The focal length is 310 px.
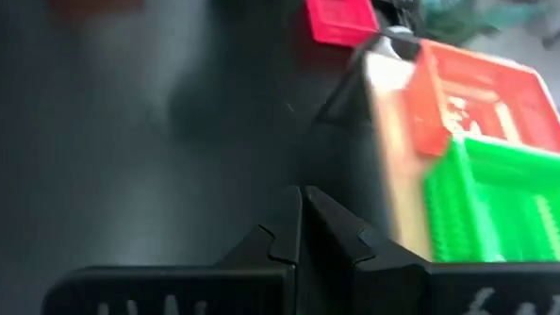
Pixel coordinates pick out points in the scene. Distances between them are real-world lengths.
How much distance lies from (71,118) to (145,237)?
17.2cm

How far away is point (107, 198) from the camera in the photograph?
33.7 centimetres

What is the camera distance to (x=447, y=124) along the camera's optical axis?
0.873 feet

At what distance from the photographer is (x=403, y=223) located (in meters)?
0.265

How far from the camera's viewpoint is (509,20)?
41.2 centimetres

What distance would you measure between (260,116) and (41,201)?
274 mm

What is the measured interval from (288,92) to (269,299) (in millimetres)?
455

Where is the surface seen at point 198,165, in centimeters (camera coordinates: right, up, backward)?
(-10.1, -1.0, -38.4)

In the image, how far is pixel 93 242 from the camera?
31.5 cm

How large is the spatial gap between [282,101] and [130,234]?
0.271m

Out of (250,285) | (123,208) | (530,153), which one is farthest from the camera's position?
(123,208)

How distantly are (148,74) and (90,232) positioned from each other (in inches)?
8.59

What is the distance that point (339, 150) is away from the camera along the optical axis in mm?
455

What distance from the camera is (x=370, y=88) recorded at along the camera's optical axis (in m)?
0.346

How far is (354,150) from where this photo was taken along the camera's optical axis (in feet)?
1.519

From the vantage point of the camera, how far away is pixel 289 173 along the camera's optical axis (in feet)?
1.363

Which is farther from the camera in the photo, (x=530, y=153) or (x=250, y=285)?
(x=530, y=153)

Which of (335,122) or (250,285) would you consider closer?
(250,285)

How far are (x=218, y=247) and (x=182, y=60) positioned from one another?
271 mm

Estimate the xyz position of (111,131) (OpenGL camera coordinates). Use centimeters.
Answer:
(-20.4, 3.2, -37.0)

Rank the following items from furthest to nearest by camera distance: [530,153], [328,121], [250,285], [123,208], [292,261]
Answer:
[328,121] → [123,208] → [530,153] → [292,261] → [250,285]

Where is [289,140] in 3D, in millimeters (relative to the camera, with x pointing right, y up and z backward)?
(14, 25, -439)

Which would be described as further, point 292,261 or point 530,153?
point 530,153
